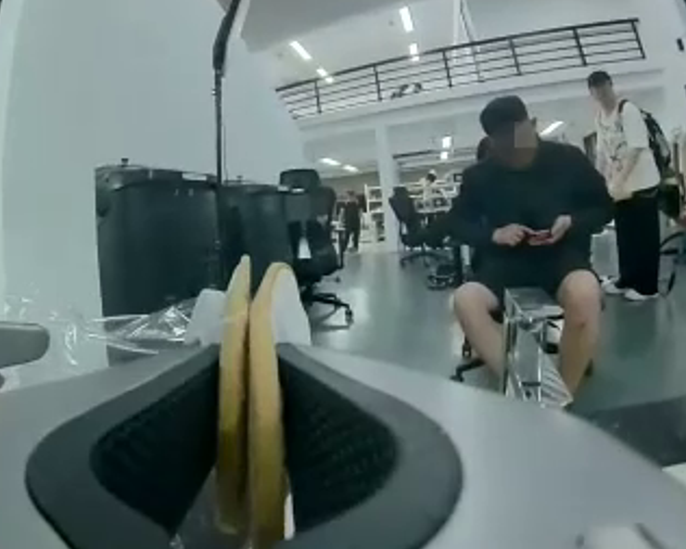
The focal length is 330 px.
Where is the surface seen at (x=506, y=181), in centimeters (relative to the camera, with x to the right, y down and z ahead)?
(62.4, -31.7, 119.8)

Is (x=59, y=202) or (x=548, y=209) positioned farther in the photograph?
(x=548, y=209)

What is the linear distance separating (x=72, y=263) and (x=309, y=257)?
6.150ft

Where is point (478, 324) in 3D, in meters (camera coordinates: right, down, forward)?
(0.491, 0.189, 1.242)

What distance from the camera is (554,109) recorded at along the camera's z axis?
197.28 inches

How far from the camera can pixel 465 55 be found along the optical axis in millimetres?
5226

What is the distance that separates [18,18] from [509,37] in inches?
269.04

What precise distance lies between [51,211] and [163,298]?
572 millimetres

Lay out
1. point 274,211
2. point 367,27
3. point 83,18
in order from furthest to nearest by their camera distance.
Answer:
1. point 367,27
2. point 274,211
3. point 83,18

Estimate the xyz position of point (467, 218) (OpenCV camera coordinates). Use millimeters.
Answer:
(510, -211, 1348)

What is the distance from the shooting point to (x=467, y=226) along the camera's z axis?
1.339m

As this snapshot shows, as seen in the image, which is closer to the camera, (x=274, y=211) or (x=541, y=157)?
(x=541, y=157)

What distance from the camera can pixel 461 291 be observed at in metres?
1.304

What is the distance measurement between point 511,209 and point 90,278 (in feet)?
4.493

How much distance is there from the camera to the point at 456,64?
539.2 centimetres

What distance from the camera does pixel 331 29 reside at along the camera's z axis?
18.908ft

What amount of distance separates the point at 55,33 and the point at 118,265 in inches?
29.49

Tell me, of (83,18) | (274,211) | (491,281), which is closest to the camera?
(83,18)

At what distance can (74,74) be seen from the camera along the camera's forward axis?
1.721ft

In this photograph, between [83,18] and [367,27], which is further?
[367,27]

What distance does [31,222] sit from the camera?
495mm

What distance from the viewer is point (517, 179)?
1177mm

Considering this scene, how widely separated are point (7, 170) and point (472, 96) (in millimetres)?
6306
